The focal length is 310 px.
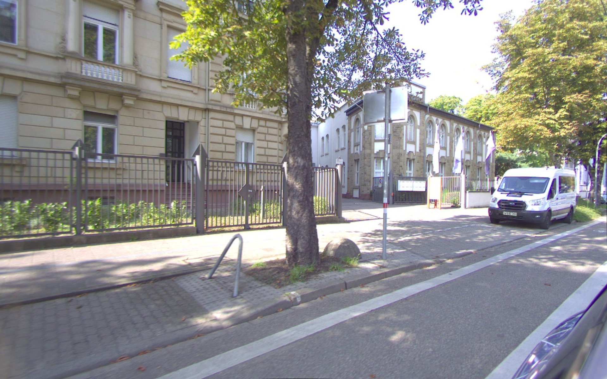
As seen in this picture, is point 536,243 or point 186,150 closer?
point 536,243

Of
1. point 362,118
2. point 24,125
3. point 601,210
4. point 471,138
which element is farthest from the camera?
point 471,138

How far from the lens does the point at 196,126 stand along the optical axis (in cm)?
1483

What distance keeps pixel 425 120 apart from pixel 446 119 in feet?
13.5

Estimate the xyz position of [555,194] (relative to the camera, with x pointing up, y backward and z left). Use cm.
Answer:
(-30, -1207, -986)

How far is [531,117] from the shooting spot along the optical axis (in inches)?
642

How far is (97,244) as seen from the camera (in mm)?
6788

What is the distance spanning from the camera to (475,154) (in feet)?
110

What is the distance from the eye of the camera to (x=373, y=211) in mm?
15473

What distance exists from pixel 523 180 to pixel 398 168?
10.9 metres

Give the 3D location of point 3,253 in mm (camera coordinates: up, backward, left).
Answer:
(-1212, -5810, 5488)

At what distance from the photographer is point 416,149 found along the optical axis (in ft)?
86.3

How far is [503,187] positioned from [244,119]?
1221cm

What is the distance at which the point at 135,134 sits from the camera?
12.8 metres

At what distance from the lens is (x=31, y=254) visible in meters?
5.86

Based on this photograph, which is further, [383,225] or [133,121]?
[133,121]

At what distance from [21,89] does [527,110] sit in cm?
2508

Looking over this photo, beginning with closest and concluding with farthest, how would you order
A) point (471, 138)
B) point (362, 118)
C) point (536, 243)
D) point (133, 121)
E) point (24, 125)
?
point (362, 118), point (536, 243), point (24, 125), point (133, 121), point (471, 138)

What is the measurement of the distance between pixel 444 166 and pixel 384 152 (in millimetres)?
8655

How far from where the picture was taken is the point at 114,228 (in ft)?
23.7

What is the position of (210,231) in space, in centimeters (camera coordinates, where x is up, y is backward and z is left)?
(-122, -868, 247)

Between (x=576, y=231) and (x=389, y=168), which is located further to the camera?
(x=389, y=168)

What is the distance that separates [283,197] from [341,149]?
15427mm
